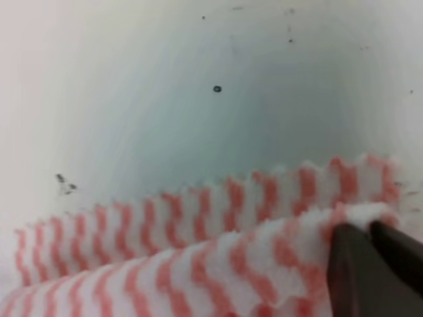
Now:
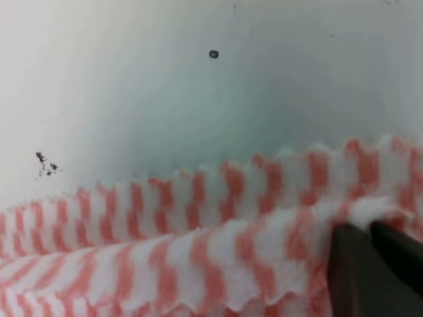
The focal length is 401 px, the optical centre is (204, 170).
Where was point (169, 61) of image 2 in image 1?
[178, 94]
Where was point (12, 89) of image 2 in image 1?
[36, 118]
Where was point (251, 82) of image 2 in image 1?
[249, 111]
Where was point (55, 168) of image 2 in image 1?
[74, 187]
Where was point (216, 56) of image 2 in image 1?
[219, 90]
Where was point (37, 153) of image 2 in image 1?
[57, 175]
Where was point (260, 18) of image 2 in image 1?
[256, 58]
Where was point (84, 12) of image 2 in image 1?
[103, 52]
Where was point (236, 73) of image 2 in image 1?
[236, 104]
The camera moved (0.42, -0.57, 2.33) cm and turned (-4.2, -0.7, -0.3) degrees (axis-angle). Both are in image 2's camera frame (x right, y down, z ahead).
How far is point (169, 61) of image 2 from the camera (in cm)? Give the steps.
Match in image 1: (178, 94)
Lens distortion: small
With the camera's turn undone = (178, 94) rotated by (4.2, 0.7, 0.3) degrees = (183, 63)
Shift in x = 183 - 169 = 14 px
Pixels from centre = 183 - 204 = -21 px
Depth = (focal length * move right - pixels from centre * move ahead) / shift = (401 * 0.42 - (-21) * 2.33) / 14 = (168.42 - (-48.93)) / 14 = 217.35 / 14 = 15.5 cm
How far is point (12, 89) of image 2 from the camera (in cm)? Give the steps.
Match in image 1: (36, 118)
Lens distortion: small
With the camera's turn undone = (36, 118) rotated by (4.2, 0.7, 0.3) degrees = (40, 87)
Shift in x = 40 - 12 = 28 px
Pixels from centre = 40 - 204 = -164 px
Depth = (focal length * move right - pixels from centre * move ahead) / shift = (401 * 0.42 - (-164) * 2.33) / 28 = (168.42 - (-382.12)) / 28 = 550.54 / 28 = 19.7 cm
